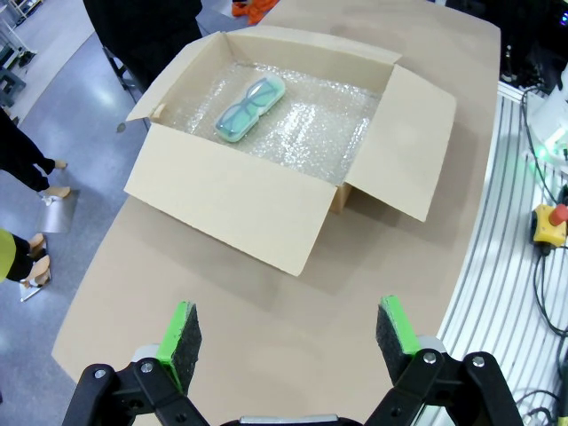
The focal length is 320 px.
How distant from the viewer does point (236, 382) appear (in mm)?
434

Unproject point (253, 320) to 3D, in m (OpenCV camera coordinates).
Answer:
(-0.046, 0.154, 0.465)

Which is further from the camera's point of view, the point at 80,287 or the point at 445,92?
the point at 80,287

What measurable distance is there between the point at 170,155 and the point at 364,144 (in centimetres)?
29.8

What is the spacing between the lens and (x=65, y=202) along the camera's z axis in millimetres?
1672

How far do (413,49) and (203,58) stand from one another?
461 mm

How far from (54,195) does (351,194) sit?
1.916 meters

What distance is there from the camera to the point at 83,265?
1487mm

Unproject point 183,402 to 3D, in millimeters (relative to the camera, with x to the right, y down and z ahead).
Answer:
(-29, 52, 78)

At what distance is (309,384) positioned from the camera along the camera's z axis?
0.419 metres

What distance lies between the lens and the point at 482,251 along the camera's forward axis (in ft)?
1.905

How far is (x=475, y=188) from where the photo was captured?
1.598 feet

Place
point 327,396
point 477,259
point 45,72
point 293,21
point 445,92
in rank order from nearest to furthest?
point 327,396 → point 445,92 → point 477,259 → point 293,21 → point 45,72

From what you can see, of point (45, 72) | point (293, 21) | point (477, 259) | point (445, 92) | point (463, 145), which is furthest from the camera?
point (45, 72)

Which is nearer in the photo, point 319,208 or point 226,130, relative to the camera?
point 319,208

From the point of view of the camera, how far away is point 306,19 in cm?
70.9

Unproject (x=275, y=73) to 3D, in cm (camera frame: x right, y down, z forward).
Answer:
(-1.7, -30.0, 62.3)

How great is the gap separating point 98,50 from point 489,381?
3.205m

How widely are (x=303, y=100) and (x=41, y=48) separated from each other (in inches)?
144.10

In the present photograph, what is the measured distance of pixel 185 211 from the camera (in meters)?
0.465

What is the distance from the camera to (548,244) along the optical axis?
532 millimetres

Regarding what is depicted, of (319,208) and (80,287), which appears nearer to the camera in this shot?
(319,208)

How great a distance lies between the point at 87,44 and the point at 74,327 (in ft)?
9.990
